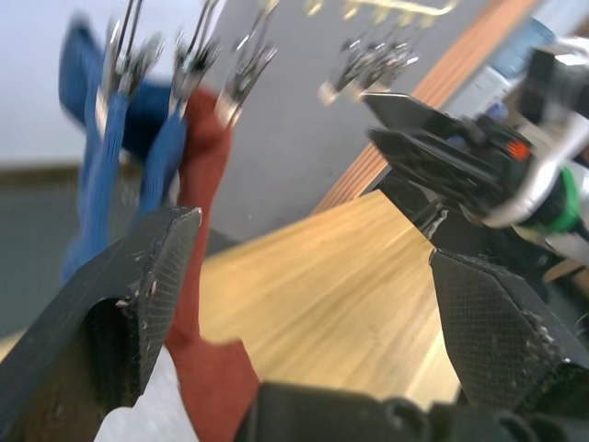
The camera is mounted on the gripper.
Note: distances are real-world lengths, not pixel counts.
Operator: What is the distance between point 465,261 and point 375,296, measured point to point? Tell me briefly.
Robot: Around 16.4 in, point to point.
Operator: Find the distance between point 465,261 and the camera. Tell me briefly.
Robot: Approximately 3.7 in.
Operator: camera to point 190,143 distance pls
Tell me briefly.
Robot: Depth: 8.9 in.
